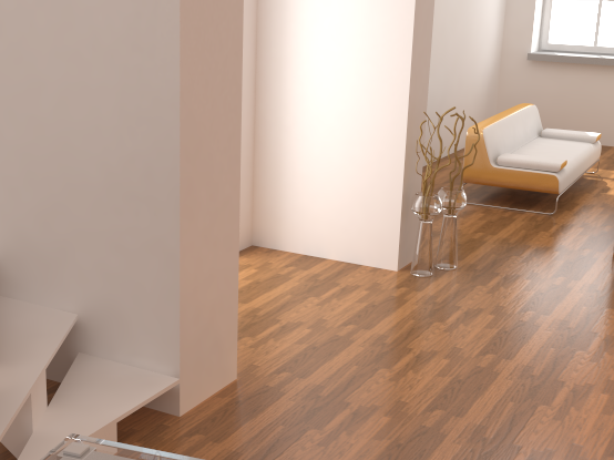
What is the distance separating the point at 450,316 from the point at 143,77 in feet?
8.46

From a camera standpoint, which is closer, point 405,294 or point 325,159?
point 405,294

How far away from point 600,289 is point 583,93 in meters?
5.78

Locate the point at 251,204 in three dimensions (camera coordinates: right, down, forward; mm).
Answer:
(-400, -181, 6990)

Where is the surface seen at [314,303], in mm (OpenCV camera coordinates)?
(42, 442, 5928)

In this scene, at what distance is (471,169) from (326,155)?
222 cm

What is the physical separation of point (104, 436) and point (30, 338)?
629 mm

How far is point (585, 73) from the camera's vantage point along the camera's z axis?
11611mm

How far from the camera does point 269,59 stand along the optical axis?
6.71 meters

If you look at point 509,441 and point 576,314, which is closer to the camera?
point 509,441

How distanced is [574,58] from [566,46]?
1.54 feet

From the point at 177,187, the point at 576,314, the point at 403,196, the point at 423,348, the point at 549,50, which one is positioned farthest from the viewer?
the point at 549,50

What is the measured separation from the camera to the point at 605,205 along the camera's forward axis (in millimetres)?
8708

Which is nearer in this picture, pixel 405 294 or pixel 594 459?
pixel 594 459

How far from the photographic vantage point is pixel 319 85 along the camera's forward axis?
21.6ft

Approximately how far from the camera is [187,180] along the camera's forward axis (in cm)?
414

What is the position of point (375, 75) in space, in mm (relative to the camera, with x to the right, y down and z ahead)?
(435, -990, 6389)

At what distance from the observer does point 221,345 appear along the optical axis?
4610mm

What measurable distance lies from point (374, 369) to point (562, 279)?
211 cm

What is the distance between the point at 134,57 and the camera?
4.06m

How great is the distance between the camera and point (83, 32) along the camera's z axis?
13.6 ft

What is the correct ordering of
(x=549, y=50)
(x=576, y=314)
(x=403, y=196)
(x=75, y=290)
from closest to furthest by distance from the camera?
(x=75, y=290) → (x=576, y=314) → (x=403, y=196) → (x=549, y=50)

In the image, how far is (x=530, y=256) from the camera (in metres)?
7.08
